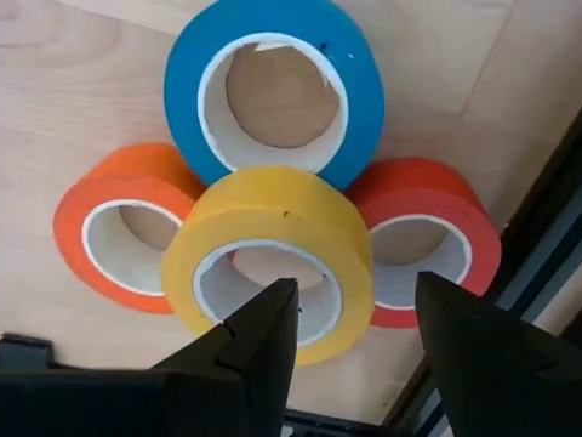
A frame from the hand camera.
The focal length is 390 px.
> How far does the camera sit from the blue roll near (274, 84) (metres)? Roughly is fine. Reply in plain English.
The distance from the camera to the blue roll near (274, 84) is 0.13 metres.
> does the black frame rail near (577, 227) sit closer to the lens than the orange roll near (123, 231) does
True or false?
true
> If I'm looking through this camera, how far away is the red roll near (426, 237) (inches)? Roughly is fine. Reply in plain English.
The distance from the camera to the red roll near (426, 237) is 6 inches.
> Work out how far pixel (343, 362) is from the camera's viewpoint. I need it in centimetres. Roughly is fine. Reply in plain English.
The distance from the camera to pixel (343, 362) is 20 centimetres.
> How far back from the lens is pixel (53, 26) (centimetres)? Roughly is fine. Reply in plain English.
Relative to the camera, pixel (53, 26) sits at a depth of 13 centimetres.
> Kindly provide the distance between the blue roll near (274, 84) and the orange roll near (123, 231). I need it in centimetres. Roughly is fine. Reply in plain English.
Taking depth into account, the blue roll near (274, 84) and the orange roll near (123, 231) are 9 centimetres apart.
